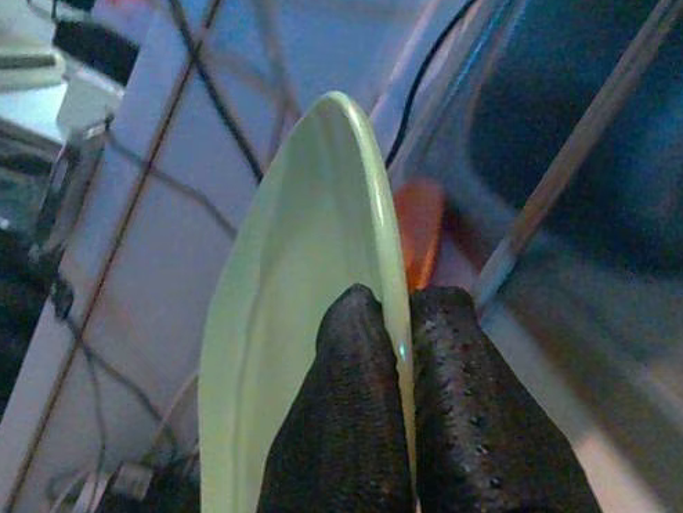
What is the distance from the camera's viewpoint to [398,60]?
1.609 feet

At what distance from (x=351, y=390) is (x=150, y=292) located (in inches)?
20.06

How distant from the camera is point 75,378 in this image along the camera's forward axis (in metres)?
0.582

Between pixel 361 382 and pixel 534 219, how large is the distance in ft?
0.629

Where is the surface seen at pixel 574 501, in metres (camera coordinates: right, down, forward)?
(0.025, 0.026, 0.058)

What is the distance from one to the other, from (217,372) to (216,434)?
2.7 cm

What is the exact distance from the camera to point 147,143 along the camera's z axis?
1.590 ft

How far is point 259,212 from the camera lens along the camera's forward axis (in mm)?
215

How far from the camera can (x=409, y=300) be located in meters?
0.087

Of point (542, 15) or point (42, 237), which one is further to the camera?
point (42, 237)

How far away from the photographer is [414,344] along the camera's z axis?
79mm

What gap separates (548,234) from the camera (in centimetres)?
23.6

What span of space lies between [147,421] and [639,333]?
56.1cm

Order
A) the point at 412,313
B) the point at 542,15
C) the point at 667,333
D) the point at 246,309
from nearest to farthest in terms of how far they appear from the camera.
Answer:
the point at 412,313 < the point at 667,333 < the point at 246,309 < the point at 542,15

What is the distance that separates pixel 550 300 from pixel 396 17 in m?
0.345

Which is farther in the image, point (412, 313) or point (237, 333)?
point (237, 333)

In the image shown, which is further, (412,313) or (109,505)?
(109,505)

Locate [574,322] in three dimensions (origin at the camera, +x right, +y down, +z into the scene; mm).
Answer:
(80, 23, 191)

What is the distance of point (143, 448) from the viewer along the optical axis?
24.50 inches

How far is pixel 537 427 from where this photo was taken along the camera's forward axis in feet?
0.212

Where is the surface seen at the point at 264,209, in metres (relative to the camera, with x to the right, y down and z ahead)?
(-0.029, -0.017, 0.211)

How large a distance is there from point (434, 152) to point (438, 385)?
0.371 metres

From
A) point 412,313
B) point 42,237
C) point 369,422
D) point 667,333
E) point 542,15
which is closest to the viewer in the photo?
point 369,422
